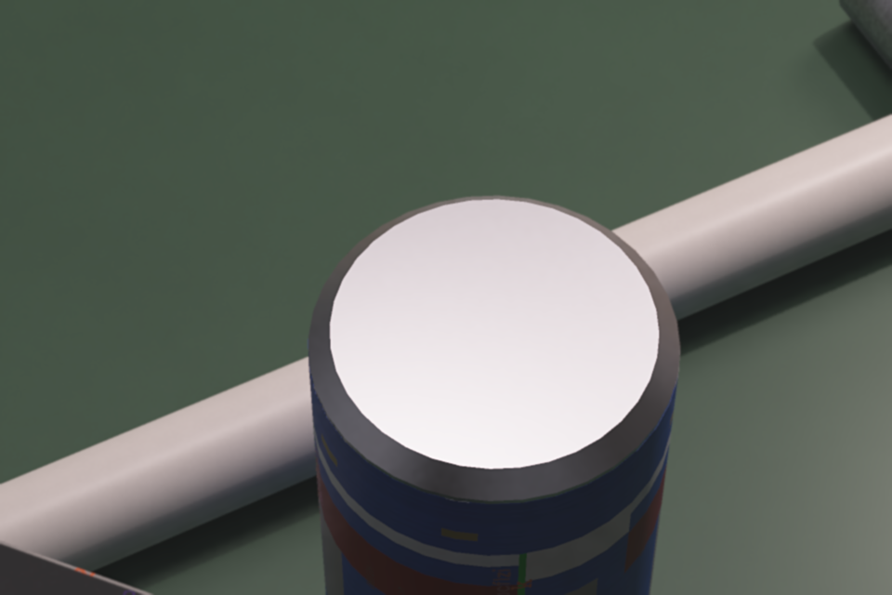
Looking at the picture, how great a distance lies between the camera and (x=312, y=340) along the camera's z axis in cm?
46.1

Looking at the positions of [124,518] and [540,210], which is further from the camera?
[124,518]

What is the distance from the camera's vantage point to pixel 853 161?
0.604m

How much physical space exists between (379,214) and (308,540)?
92 mm

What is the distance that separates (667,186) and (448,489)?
0.206 meters

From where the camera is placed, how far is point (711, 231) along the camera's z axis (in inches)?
23.34

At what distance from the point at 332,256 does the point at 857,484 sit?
13.5cm

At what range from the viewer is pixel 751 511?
0.578 metres

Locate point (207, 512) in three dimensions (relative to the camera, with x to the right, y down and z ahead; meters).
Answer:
(-0.052, 0.047, 0.563)

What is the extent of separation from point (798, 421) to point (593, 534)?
0.143 meters

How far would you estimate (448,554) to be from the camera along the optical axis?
458 mm

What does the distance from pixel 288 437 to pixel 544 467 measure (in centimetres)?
13.2

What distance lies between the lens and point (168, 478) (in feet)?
1.824

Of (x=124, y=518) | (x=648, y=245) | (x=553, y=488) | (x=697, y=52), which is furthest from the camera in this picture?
(x=697, y=52)

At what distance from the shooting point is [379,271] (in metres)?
0.466

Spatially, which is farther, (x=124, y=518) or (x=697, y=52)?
(x=697, y=52)

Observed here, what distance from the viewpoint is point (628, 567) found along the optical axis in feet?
1.588

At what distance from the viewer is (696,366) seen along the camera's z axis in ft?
1.973

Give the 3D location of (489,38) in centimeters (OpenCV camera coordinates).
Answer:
(1.1, -6.6, 66.1)

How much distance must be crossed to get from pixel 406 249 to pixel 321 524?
0.207 feet

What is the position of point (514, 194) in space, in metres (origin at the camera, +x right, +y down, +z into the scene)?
(0.017, -0.025, 0.631)

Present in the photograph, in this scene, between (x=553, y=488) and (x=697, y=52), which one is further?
(x=697, y=52)

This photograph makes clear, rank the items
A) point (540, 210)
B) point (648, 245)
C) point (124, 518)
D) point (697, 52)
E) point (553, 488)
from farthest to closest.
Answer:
point (697, 52)
point (648, 245)
point (124, 518)
point (540, 210)
point (553, 488)
